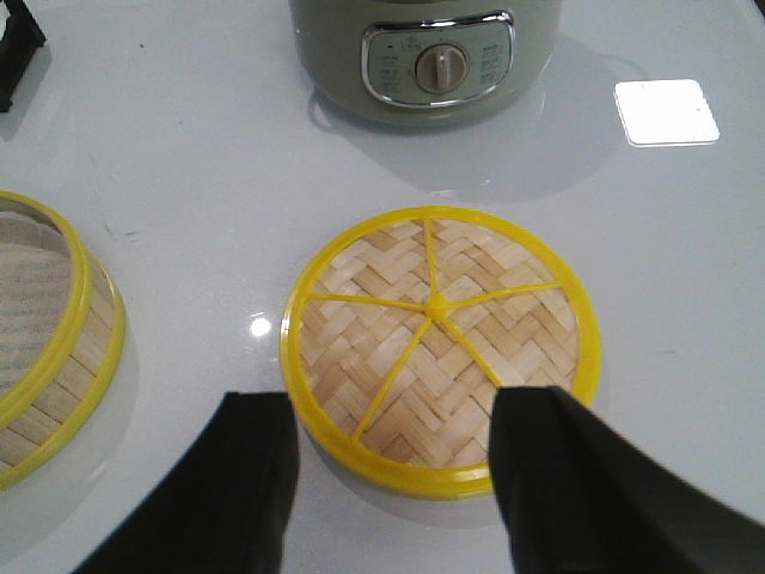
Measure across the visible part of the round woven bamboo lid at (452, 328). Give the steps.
Real size ≈ 21.7 cm
Edge pixels: (323, 445), (545, 245)
Apparent size = √((545 - 323)² + (445 - 245)²) = 299 px
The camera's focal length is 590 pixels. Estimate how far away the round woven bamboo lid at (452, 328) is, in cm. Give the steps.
Depth = focal length × real size / apparent size = 590 × 21.7 / 299 = 42.8 cm
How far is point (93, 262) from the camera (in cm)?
43.4
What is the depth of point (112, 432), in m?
0.40
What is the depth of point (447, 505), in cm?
36.5
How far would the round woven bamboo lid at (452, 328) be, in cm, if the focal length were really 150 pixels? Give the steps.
Depth = focal length × real size / apparent size = 150 × 21.7 / 299 = 10.9 cm
